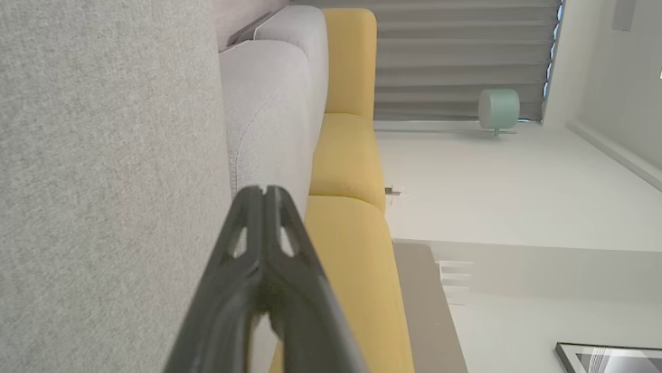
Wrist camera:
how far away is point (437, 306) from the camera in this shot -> About 1634 mm.
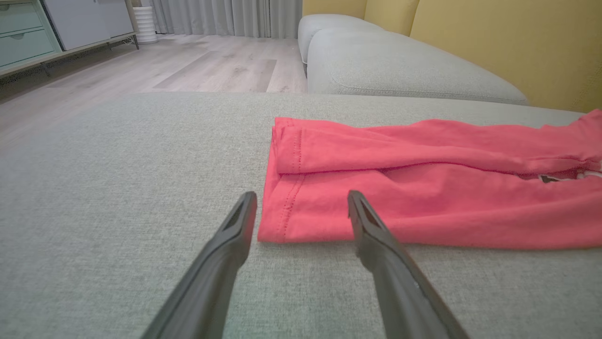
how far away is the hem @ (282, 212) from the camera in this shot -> About 153 mm.
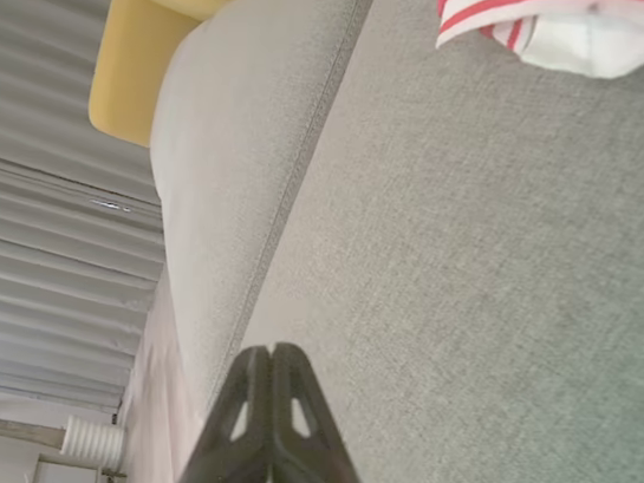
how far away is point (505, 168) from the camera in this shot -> About 196 mm.
